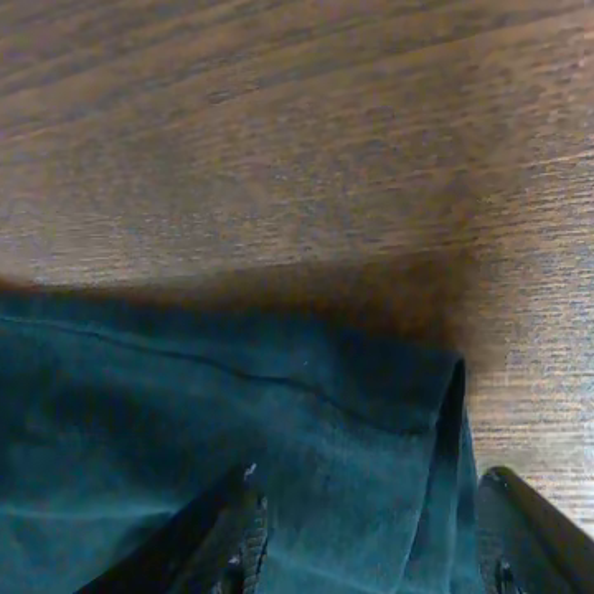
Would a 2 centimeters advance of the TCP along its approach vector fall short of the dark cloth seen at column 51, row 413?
yep
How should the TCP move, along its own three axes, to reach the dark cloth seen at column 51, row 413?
8.9 centimeters to the left, 2.1 centimeters down, 4.9 centimeters forward
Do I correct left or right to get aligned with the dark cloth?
left
